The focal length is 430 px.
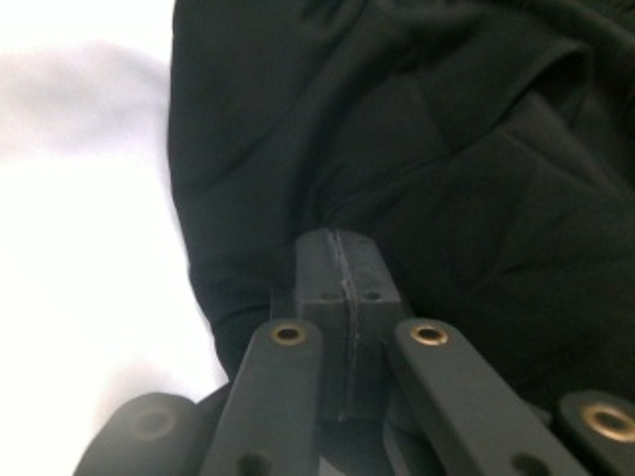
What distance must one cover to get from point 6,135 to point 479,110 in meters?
0.173

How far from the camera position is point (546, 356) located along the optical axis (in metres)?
0.093

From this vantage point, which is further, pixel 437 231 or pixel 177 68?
pixel 177 68

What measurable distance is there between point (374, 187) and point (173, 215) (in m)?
0.064

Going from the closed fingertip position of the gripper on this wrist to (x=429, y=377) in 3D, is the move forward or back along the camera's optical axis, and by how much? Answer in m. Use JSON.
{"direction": "back", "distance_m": 0.054}

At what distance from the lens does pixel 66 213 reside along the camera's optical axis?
0.144 m

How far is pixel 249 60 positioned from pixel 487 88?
78 mm

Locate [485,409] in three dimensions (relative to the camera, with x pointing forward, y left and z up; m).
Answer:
(0.054, -0.020, -0.021)

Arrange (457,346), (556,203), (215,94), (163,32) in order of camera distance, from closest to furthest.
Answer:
(457,346) → (556,203) → (215,94) → (163,32)

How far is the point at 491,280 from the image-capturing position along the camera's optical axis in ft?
0.334

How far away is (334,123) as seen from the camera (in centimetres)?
13.5

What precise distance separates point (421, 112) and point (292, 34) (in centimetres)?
5.1

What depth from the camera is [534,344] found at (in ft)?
0.310

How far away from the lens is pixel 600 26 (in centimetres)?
16.6

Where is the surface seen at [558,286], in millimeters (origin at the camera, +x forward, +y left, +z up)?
(98, -53, -11)

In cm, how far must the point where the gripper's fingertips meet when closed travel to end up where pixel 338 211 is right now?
1.5

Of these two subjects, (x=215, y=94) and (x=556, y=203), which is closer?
(x=556, y=203)

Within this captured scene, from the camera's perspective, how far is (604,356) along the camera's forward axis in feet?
0.299

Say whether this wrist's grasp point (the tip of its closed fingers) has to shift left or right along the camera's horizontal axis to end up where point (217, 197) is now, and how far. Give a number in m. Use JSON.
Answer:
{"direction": "left", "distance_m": 0.032}

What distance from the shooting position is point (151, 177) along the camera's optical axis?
0.495 ft

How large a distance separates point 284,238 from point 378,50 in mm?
73

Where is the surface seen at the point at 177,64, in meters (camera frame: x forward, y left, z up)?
(0.153, 0.051, 0.063)

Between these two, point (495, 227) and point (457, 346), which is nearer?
point (457, 346)

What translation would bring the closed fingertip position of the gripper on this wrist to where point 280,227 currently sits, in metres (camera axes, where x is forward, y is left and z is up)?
(0.001, 0.012, 0.009)

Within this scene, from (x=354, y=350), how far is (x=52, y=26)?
0.216 m

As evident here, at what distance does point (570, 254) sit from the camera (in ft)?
0.329

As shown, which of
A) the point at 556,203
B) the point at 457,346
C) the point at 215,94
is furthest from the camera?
the point at 215,94
